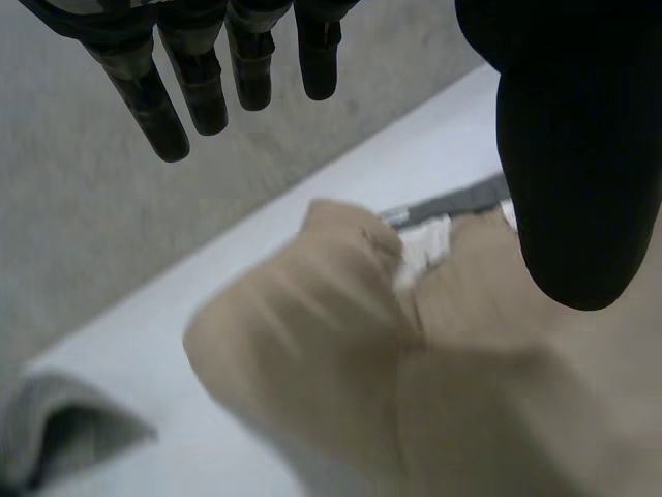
How much farther away does the spot at pixel x=412, y=56 sit than the spot at pixel x=79, y=308? about 13.1 centimetres
Report the depth value at the spot at pixel x=61, y=274. about 62.5 centimetres
Which is farther from the spot the photo was taken from, the spot at pixel x=56, y=87 or the spot at pixel x=142, y=457? the spot at pixel x=56, y=87
The spot at pixel x=190, y=428 or the spot at pixel x=355, y=143, farther from camera? the spot at pixel x=355, y=143
